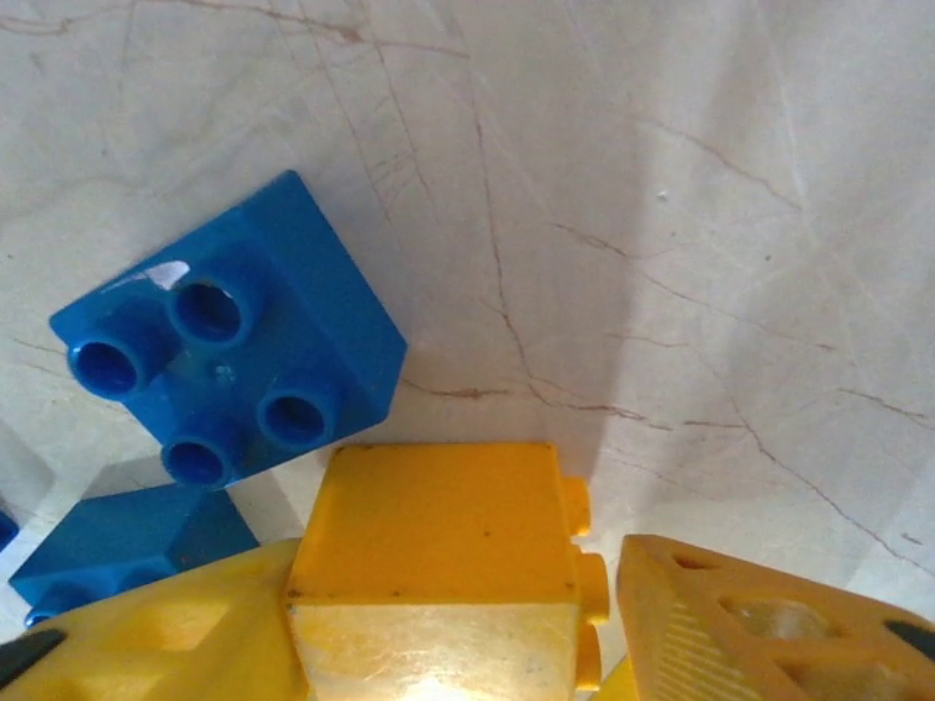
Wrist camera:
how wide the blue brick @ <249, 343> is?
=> 3.6 centimetres.
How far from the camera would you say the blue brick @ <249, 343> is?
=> 6.8 centimetres.
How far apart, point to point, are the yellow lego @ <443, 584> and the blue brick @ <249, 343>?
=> 3.9 centimetres.
